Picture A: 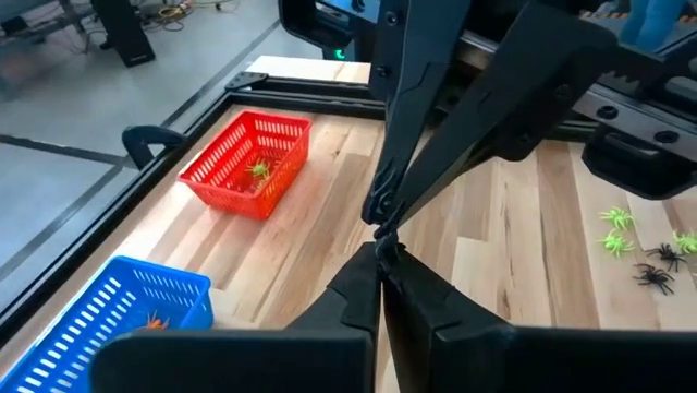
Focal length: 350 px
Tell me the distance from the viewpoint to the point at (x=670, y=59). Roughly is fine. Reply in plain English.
Looking through the camera, the point at (x=670, y=59) is about 112 millimeters away.
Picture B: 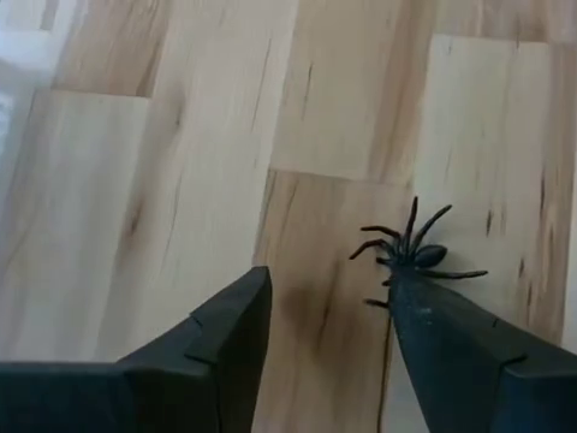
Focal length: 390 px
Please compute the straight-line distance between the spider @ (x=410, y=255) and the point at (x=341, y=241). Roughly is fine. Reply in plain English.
Straight-line distance, the spider @ (x=410, y=255) to the point at (x=341, y=241): 17 millimeters.
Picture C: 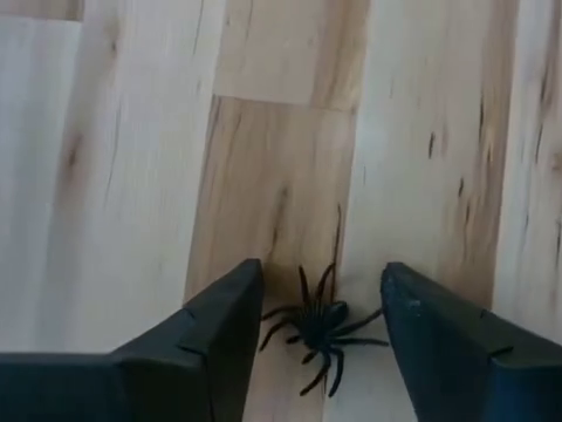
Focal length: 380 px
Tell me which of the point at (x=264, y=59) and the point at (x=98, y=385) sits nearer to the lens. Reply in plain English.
Comparing the point at (x=264, y=59) with the point at (x=98, y=385), the nearer to the camera is the point at (x=98, y=385).
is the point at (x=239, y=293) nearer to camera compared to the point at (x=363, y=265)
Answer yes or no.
yes
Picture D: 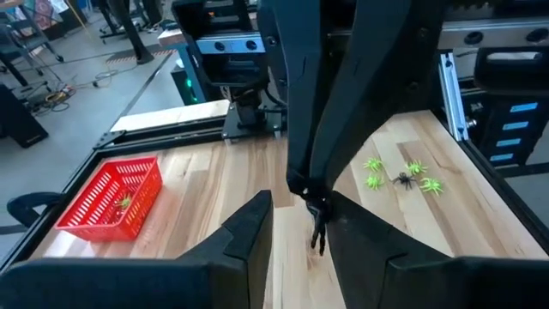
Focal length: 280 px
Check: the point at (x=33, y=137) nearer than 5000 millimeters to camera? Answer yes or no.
yes
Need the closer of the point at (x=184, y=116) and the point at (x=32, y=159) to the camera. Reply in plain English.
Comparing the point at (x=184, y=116) with the point at (x=32, y=159), the nearer to the camera is the point at (x=184, y=116).
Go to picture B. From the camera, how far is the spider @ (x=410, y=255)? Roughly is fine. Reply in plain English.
The range from the camera to the spider @ (x=410, y=255) is 92 millimeters.
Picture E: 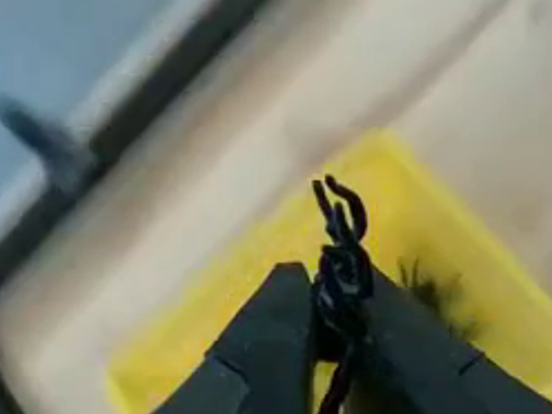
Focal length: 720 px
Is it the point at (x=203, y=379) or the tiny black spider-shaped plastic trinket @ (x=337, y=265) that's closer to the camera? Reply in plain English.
Of the tiny black spider-shaped plastic trinket @ (x=337, y=265) and the point at (x=203, y=379), the one nearer the lens is the point at (x=203, y=379).
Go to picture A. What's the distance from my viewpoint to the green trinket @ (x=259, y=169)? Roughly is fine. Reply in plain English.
Relative to the camera, the green trinket @ (x=259, y=169) sits at a depth of 493 millimeters.
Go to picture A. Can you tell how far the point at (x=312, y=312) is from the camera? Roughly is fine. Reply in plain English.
Looking through the camera, the point at (x=312, y=312) is about 64 millimeters away.
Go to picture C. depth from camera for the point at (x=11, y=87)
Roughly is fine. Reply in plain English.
The camera depth at the point at (x=11, y=87) is 89 millimeters.
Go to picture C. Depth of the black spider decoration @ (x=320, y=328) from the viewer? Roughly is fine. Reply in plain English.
The black spider decoration @ (x=320, y=328) lies at roughly 91 millimeters from the camera.
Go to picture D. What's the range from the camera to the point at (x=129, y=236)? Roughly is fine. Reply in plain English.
Relative to the camera, the point at (x=129, y=236) sits at a depth of 431 millimeters.
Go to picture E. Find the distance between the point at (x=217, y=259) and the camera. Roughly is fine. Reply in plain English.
The estimated depth of the point at (x=217, y=259) from the camera is 352 millimeters.
